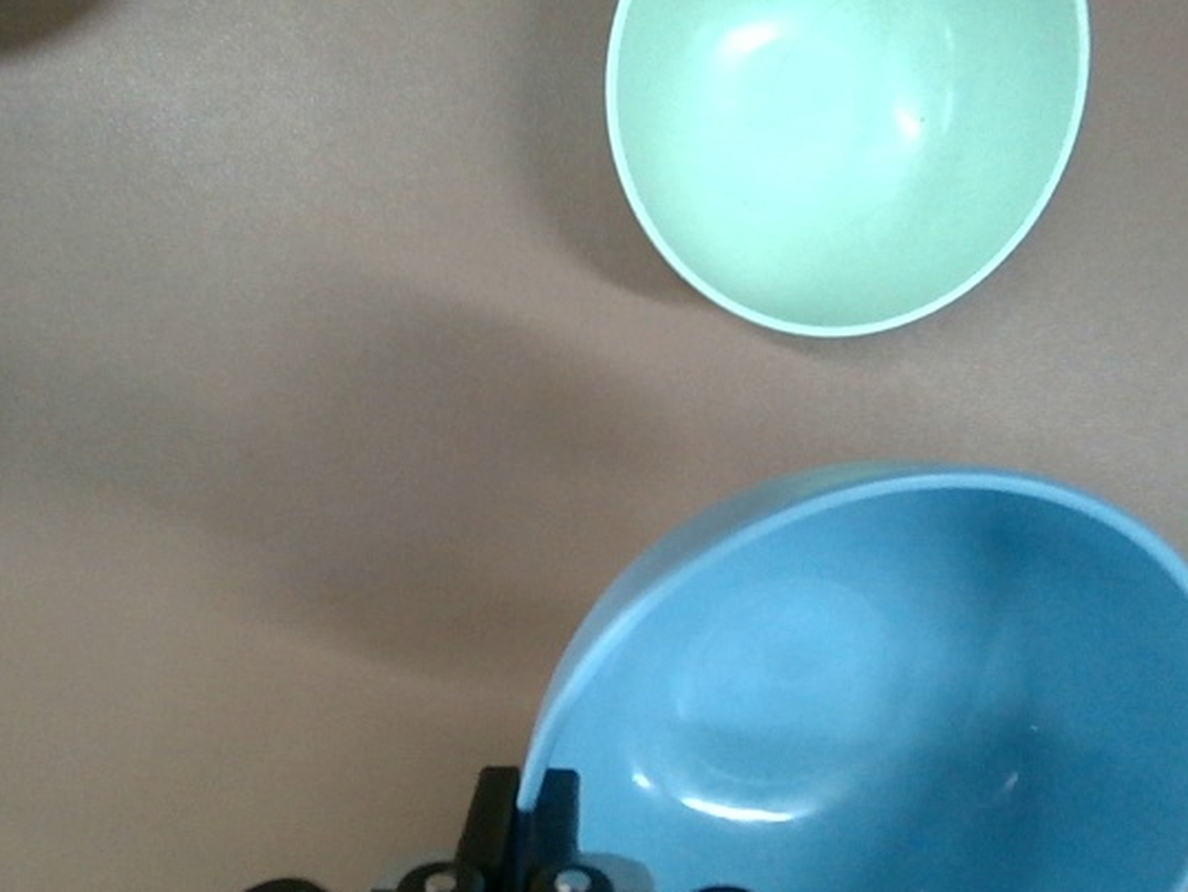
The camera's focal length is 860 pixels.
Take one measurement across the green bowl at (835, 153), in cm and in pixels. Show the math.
Real size ≈ 12.8 cm
Edge pixels: (617, 161), (1065, 161)
Apparent size = 1065 − 617 = 448 px
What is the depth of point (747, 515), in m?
0.139
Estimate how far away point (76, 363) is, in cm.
30.1
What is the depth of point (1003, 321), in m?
0.308
